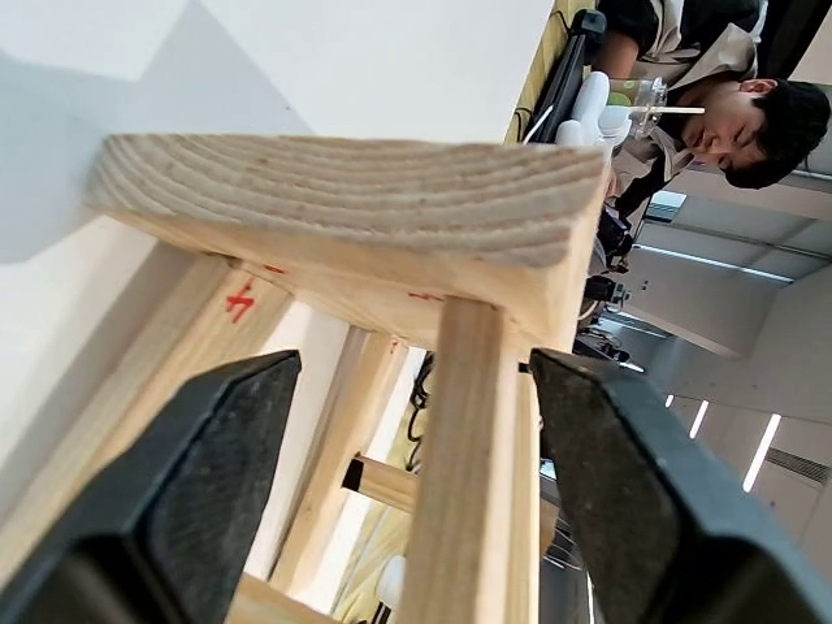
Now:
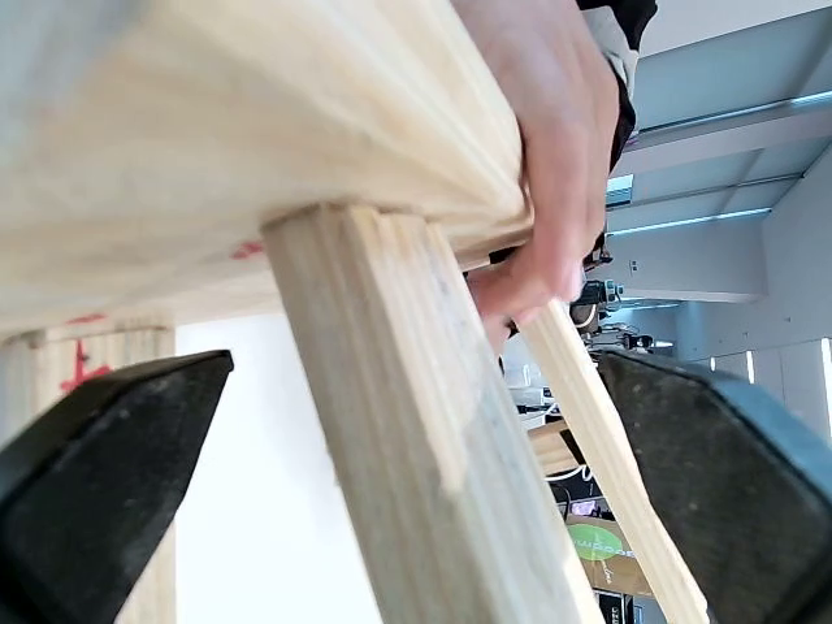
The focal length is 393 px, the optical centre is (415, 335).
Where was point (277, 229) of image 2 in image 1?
moved
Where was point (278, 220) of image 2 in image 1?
moved
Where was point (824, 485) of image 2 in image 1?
on the gripper
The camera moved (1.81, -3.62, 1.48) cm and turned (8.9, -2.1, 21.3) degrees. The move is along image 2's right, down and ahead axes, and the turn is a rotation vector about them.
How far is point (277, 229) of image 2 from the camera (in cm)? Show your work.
Same point in image 1: it moved, so can't triangulate
Estimated depth ≈ 6.4 cm
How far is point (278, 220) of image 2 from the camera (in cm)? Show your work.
Same point in image 1: it moved, so can't triangulate
Estimated depth ≈ 6.4 cm
